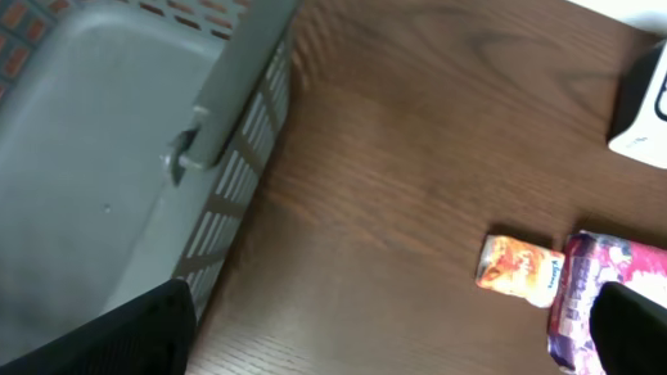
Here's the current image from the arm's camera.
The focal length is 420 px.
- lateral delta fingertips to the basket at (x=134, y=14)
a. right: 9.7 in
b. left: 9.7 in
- b.
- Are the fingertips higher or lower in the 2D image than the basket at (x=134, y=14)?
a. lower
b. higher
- a.
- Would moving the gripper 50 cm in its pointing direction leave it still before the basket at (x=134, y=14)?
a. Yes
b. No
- b.
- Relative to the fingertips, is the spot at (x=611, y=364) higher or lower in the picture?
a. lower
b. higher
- a.
